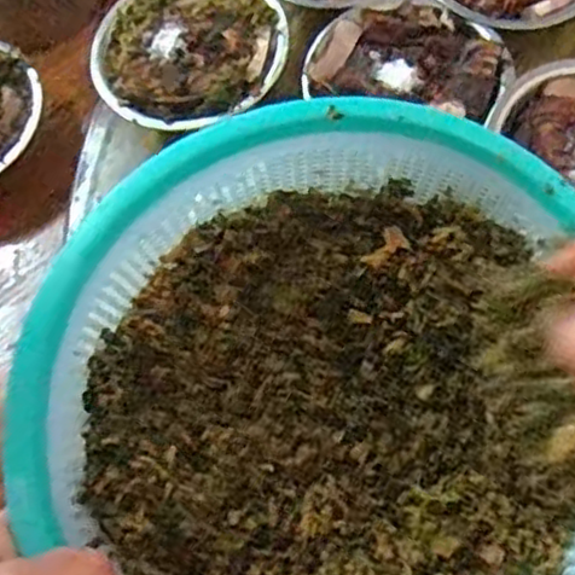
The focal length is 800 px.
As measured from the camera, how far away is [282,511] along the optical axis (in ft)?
1.255

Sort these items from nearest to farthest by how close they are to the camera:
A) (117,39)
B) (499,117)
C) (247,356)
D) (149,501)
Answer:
(149,501) → (247,356) → (499,117) → (117,39)

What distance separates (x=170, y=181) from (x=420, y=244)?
0.430ft

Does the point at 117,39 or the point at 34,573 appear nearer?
the point at 34,573

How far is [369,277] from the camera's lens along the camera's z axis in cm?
41.5

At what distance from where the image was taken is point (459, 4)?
62.9cm

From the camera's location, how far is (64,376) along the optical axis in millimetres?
364

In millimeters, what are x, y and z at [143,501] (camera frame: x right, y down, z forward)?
(-62, 93, 364)

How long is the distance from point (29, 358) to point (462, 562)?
0.696ft

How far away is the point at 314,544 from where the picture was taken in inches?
15.18

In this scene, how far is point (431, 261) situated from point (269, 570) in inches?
6.58

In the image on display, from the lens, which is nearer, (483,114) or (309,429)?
(309,429)

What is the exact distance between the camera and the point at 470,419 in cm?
40.4

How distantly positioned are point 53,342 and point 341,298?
0.141m

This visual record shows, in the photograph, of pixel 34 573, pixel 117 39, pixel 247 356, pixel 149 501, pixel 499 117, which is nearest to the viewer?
pixel 34 573

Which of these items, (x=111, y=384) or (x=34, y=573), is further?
(x=111, y=384)

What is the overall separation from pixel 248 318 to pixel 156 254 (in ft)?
0.180

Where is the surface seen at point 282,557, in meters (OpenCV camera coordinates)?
(-0.002, 0.124, 0.381)

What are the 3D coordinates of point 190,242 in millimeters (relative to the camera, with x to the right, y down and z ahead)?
(-48, -23, 406)

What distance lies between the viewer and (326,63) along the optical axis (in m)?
0.616

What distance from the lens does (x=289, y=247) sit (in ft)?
1.364

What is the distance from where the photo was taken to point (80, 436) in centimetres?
37.2

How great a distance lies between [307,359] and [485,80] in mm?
301
